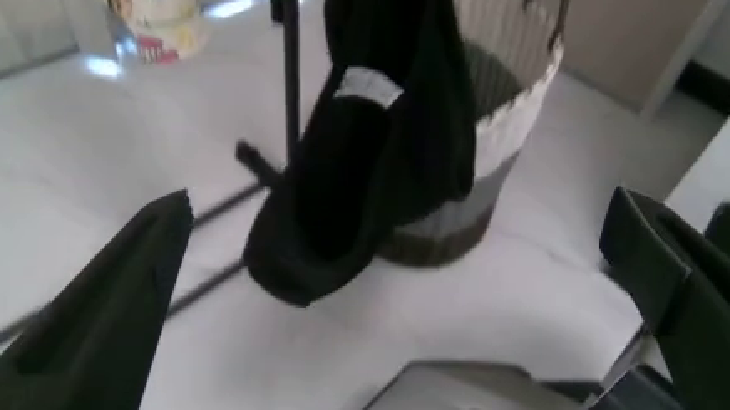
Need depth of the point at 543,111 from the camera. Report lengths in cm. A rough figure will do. 147 cm
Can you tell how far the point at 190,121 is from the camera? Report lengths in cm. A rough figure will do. 130 cm
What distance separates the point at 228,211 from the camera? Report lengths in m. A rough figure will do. 1.13 m
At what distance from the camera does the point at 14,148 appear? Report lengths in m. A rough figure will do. 1.18 m
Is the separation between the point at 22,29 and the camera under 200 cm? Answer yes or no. yes
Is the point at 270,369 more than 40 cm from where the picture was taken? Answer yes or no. yes
